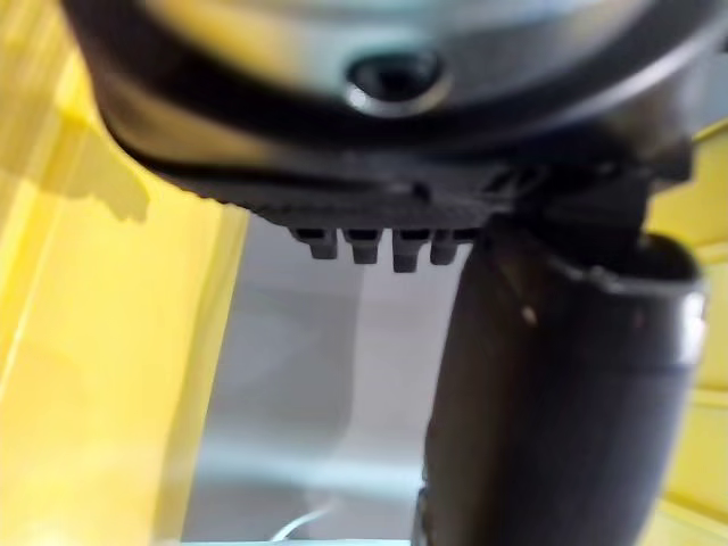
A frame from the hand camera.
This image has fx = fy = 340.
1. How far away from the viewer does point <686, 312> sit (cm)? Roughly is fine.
4cm
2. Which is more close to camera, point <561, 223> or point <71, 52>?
point <561, 223>
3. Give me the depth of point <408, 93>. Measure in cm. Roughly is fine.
5cm
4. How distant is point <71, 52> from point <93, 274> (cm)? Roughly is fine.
8cm
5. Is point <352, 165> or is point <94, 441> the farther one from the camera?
point <94, 441>
